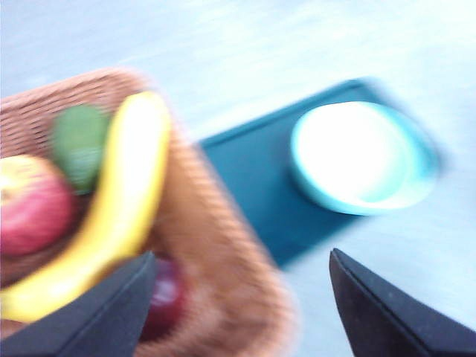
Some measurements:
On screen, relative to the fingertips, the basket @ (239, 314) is lower.
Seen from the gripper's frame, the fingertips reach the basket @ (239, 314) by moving 4 mm left, 119 mm down and 104 mm forward.
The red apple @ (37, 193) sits 239 mm from the camera.
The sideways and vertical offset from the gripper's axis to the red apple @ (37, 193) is 146 mm left and 22 mm down.
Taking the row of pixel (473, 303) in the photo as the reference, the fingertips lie above it.
